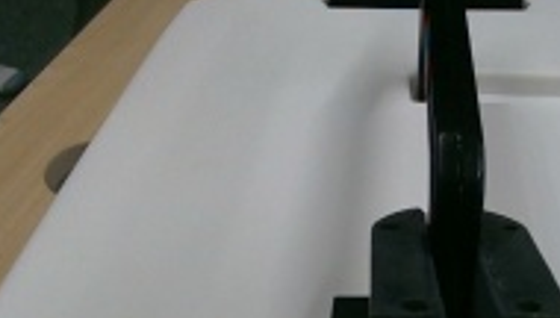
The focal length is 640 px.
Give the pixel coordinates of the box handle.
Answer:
[452,151]

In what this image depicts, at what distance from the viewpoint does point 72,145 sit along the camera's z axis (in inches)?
18.07

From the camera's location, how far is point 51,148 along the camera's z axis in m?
0.459

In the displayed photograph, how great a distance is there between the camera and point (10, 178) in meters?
0.444

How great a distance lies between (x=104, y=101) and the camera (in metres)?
0.489

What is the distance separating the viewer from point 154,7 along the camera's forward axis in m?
0.568

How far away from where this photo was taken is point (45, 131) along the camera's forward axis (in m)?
0.472

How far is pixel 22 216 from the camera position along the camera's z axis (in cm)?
41.9
